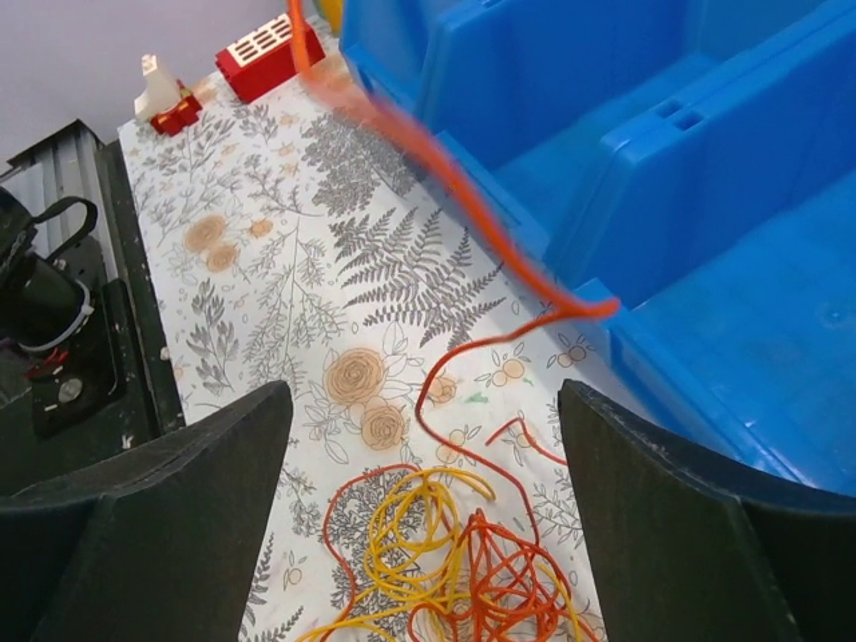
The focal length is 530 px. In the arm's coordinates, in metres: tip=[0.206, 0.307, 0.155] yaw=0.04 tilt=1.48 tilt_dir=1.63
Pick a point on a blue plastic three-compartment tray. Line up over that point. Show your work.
Blue plastic three-compartment tray: at (661, 146)
Where the gripper would land: (501, 519)
Offset right in the picture ≈ 0.092 m
Offset up in the picture ≈ 0.110 m
Picture right, in the arm's axes = (cos(yaw), sin(yaw)) = (cos(0.04), sin(0.04)) = (0.999, 0.040)
Picture up, in the arm's axes = (-sin(yaw), cos(yaw)) = (-0.040, 0.999)
Move = offset right × picture right + offset up × picture up = 0.092 × (0.999, 0.040) + 0.110 × (-0.040, 0.999) = (0.088, 0.114) m
Target = tip + move = (0.206, 0.307) + (0.088, 0.114) = (0.294, 0.421) m
Length of the move = √(0.088² + 0.114²) = 0.144 m
Lined up before moving (within 0.02 m)? 0.144 ≥ 0.02, so no
